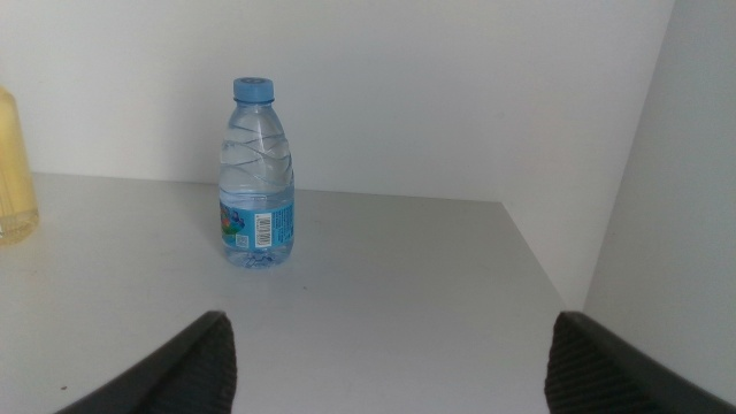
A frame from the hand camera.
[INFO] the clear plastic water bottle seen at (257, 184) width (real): 63 millimeters
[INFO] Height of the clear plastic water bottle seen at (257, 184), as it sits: 163 millimeters
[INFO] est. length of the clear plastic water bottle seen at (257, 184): 171 millimeters
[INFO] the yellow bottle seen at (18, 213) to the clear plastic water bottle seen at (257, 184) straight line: 236 millimeters
